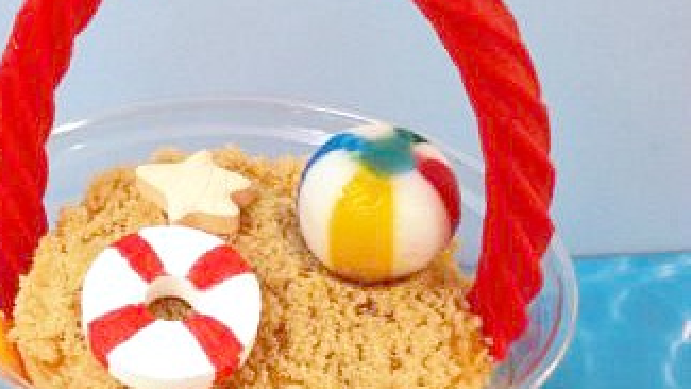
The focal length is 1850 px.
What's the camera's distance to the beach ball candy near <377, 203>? 0.264 meters
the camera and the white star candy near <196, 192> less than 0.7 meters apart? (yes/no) yes
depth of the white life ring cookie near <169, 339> 0.254 meters
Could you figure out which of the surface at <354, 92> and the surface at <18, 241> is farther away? the surface at <354, 92>
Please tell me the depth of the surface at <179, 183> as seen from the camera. 0.281 meters
